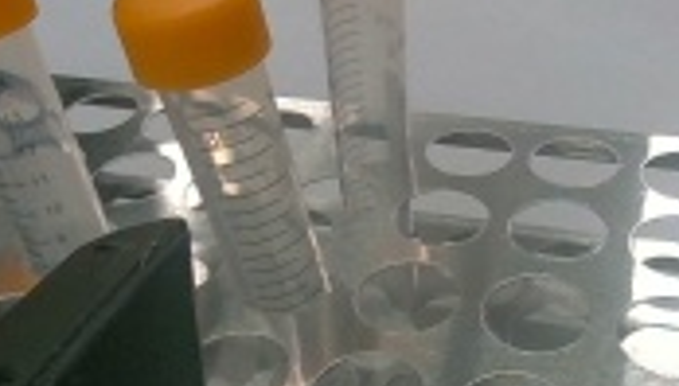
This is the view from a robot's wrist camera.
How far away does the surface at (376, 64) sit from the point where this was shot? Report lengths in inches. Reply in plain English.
Relative to the camera, the surface at (376, 64) sits at a depth of 6.8 in.
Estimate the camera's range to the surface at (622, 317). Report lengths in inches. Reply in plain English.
Seen from the camera, the surface at (622, 317) lies at a depth of 5.5 in.
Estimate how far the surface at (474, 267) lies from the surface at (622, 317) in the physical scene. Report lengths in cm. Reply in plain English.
The estimated distance from the surface at (474, 267) to the surface at (622, 317) is 2.9 cm.
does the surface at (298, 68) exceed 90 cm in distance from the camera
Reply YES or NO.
NO
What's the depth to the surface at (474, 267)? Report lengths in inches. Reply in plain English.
The surface at (474, 267) sits 6.2 in from the camera.
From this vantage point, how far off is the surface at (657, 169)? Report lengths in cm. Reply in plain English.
The surface at (657, 169) appears at a camera distance of 17.9 cm.
